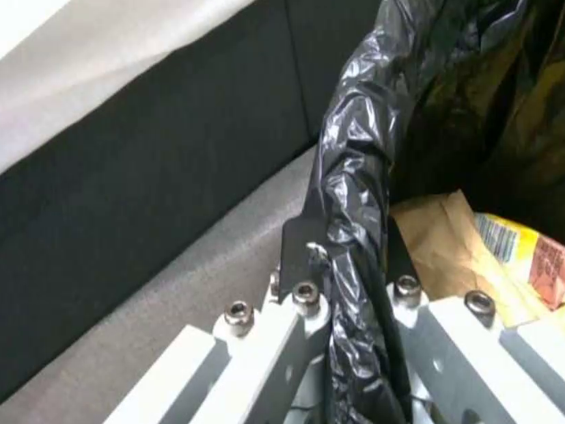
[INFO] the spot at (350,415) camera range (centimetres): 10
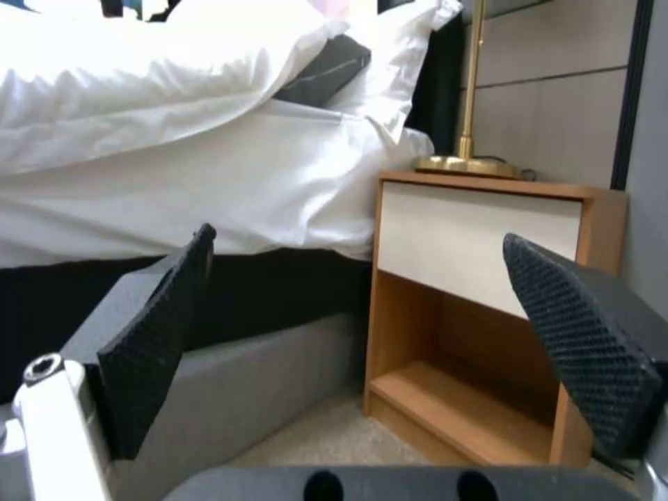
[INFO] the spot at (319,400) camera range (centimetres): 77
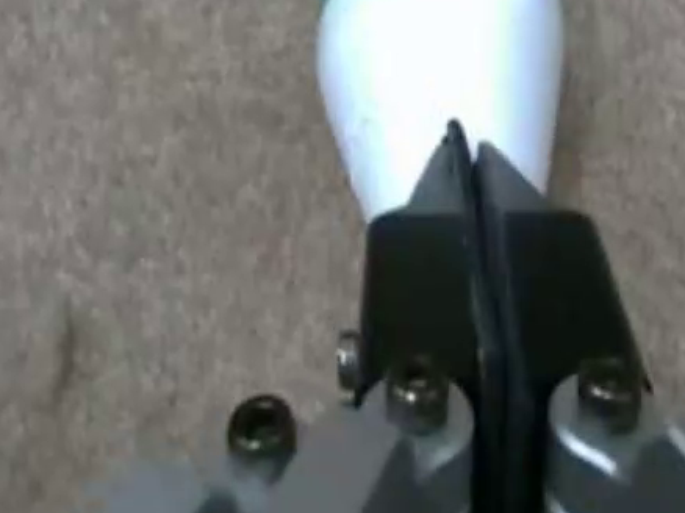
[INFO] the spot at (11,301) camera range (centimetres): 17
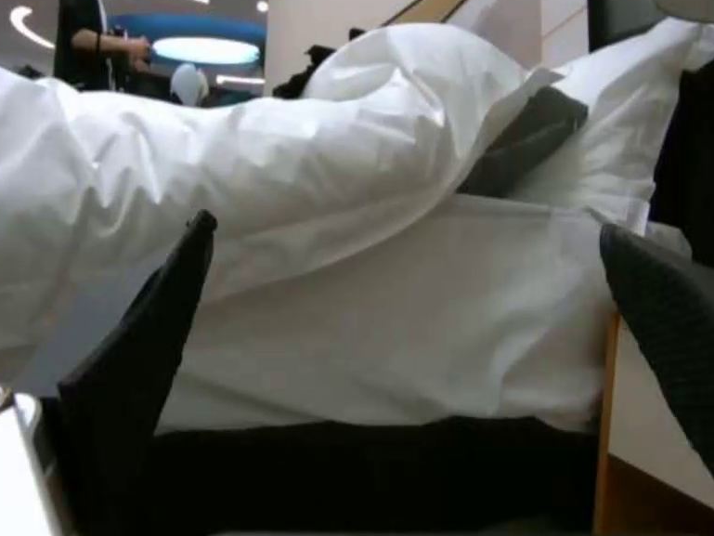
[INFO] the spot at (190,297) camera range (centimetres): 11
